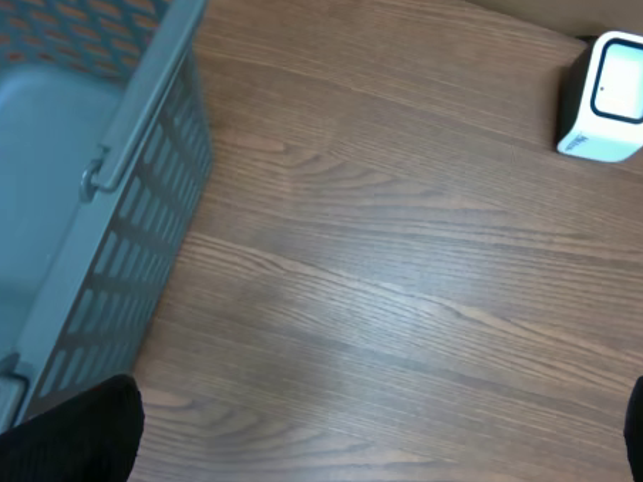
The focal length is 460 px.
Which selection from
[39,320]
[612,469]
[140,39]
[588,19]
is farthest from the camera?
[588,19]

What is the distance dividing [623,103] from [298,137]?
36.5 cm

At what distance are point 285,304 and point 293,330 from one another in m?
0.028

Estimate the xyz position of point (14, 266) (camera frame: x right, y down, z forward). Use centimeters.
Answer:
(-29.7, 2.5, 48.7)

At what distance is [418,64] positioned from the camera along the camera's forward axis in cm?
55.0

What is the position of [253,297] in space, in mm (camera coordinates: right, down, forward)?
(-69, 60, 499)

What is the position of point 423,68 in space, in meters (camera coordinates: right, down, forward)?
(0.124, -0.209, 0.550)

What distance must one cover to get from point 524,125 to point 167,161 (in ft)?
1.368

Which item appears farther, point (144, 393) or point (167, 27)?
point (144, 393)

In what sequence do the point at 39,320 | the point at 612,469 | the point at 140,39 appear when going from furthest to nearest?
the point at 612,469
the point at 140,39
the point at 39,320

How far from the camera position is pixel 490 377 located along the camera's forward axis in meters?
0.487

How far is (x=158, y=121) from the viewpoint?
0.297 m

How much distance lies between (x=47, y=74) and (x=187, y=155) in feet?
0.775

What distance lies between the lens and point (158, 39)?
0.843 ft

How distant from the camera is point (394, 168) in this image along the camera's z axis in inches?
20.74

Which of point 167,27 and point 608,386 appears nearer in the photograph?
point 167,27

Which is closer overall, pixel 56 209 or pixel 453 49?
pixel 56 209

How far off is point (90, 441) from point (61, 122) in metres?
0.507

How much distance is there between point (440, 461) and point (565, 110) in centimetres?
42.6

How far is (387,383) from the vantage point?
485mm

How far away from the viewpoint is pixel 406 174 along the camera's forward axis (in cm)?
52.6

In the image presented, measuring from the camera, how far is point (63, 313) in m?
0.243

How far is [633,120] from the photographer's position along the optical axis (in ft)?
1.549
